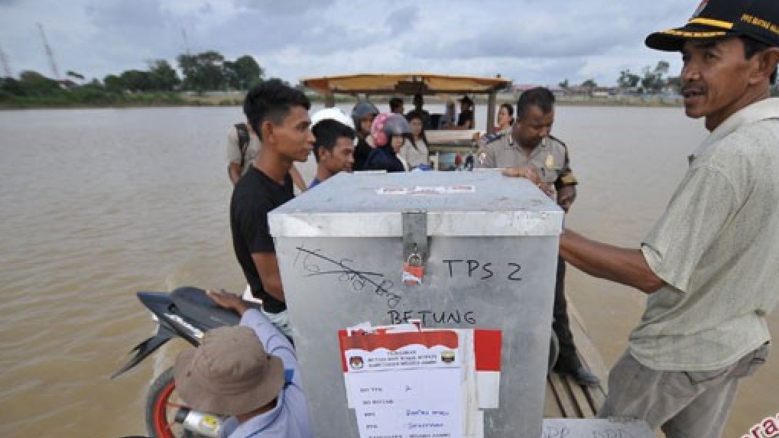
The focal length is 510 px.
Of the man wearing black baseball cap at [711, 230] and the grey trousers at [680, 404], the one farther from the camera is the grey trousers.
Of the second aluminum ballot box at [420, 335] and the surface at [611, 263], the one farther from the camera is the surface at [611, 263].
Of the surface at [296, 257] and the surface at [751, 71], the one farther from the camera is the surface at [751, 71].
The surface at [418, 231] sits 785 millimetres from the camera.
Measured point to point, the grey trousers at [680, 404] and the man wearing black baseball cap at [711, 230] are 564 millimetres apart.
